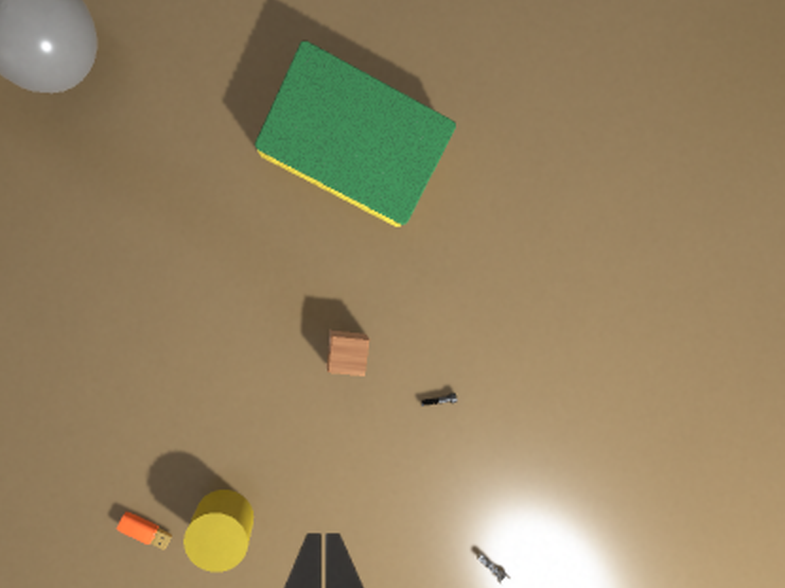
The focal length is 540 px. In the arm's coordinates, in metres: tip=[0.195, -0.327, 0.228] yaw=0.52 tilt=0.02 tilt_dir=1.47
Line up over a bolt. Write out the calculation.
Bolt: at (439, 399)
Going straight down, the gripper lands at: (317, 358)
Offset right in the image ≈ 0.089 m
Offset up in the image ≈ -0.030 m
Image right, in the arm's axes = (cos(yaw), sin(yaw)) = (cos(0.52), sin(0.52)) = (0.868, 0.497)
Image up, in the arm's axes = (-sin(yaw), cos(yaw)) = (-0.497, 0.868)
Move = offset right · image right + offset up · image up = 0.089 · (0.868, 0.497) + (-0.030) · (-0.497, 0.868) = (0.092, 0.018) m
Target = tip + move = (0.195, -0.327) + (0.092, 0.018) = (0.287, -0.309) m
Length of the move = √(0.092² + 0.018²) = 0.094 m
Lined up already (within 0.02 m)? 0.094 ≥ 0.02, so no
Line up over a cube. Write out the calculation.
Cube: at (347, 352)
Going straight down, the gripper lands at: (317, 358)
Offset right in the image ≈ 0.020 m
Offset up in the image ≈ 0.008 m
Image right, in the arm's axes = (cos(yaw), sin(yaw)) = (cos(0.52), sin(0.52)) = (0.868, 0.497)
Image up, in the arm's axes = (-sin(yaw), cos(yaw)) = (-0.497, 0.868)
Move = offset right · image right + offset up · image up = 0.020 · (0.868, 0.497) + 0.008 · (-0.497, 0.868) = (0.013, 0.017) m
Target = tip + move = (0.195, -0.327) + (0.013, 0.017) = (0.208, -0.310) m
Length of the move = √(0.013² + 0.017²) = 0.021 m
Lined up already (within 0.02 m)? 0.021 ≥ 0.02, so no
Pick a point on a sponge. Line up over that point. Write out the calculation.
Sponge: at (352, 135)
Going straight down, the gripper lands at: (317, 358)
Offset right in the image ≈ 0.023 m
Offset up in the image ≈ 0.148 m
Image right, in the arm's axes = (cos(yaw), sin(yaw)) = (cos(0.52), sin(0.52)) = (0.868, 0.497)
Image up, in the arm's axes = (-sin(yaw), cos(yaw)) = (-0.497, 0.868)
Move = offset right · image right + offset up · image up = 0.023 · (0.868, 0.497) + 0.148 · (-0.497, 0.868) = (-0.054, 0.140) m
Target = tip + move = (0.195, -0.327) + (-0.054, 0.140) = (0.141, -0.187) m
Length of the move = √((-0.054)² + 0.140²) = 0.150 m
Lined up already (within 0.02 m)? 0.150 ≥ 0.02, so no
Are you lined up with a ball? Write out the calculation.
Ball: at (33, 27)
Going straight down, the gripper lands at: (317, 358)
Offset right in the image ≈ -0.154 m
Offset up in the image ≈ 0.196 m
Image right, in the arm's axes = (cos(yaw), sin(yaw)) = (cos(0.52), sin(0.52)) = (0.868, 0.497)
Image up, in the arm's axes = (-sin(yaw), cos(yaw)) = (-0.497, 0.868)
Move = offset right · image right + offset up · image up = -0.154 · (0.868, 0.497) + 0.196 · (-0.497, 0.868) = (-0.231, 0.094) m
Target = tip + move = (0.195, -0.327) + (-0.231, 0.094) = (-0.036, -0.233) m
Length of the move = √((-0.231)² + 0.094²) = 0.249 m
Lined up (within 0.02 m)? 0.249 ≥ 0.02, so no
